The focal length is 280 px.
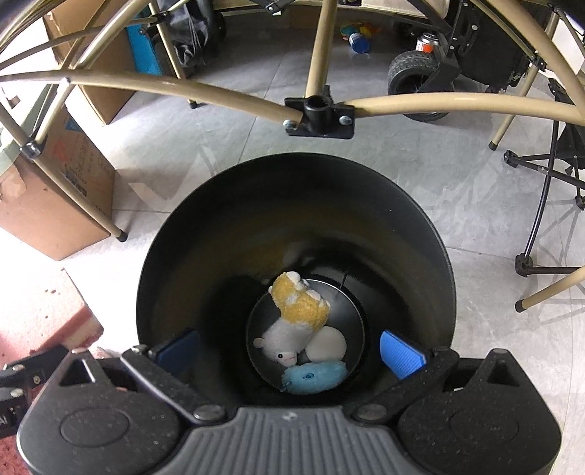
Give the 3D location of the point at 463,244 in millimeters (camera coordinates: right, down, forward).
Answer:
(331, 6, 466)

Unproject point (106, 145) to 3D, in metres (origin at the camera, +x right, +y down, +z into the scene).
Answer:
(-0.569, -0.300, 0.687)

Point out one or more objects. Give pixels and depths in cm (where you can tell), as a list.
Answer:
- bin (171,235): 20.1 cm
- wheeled cart (413,71): 50.4 cm
- black folding stand (544,204)

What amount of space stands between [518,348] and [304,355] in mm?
415

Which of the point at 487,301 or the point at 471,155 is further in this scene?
the point at 471,155

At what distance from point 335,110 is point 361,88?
637 millimetres

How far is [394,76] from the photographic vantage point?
0.533 metres

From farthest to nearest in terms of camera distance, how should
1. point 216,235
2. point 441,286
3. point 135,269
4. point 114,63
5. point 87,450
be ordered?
point 114,63, point 135,269, point 216,235, point 441,286, point 87,450

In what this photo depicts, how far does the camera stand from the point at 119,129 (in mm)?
716

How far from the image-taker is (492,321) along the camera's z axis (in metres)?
0.395

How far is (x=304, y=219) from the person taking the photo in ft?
0.911

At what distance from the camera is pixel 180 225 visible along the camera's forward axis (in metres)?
0.206

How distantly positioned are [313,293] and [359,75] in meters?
0.693

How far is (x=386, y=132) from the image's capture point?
1.974 feet

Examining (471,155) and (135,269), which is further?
(471,155)

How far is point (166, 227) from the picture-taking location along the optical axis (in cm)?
19.6

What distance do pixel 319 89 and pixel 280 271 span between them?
10.84 inches

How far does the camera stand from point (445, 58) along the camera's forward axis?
17.70 inches
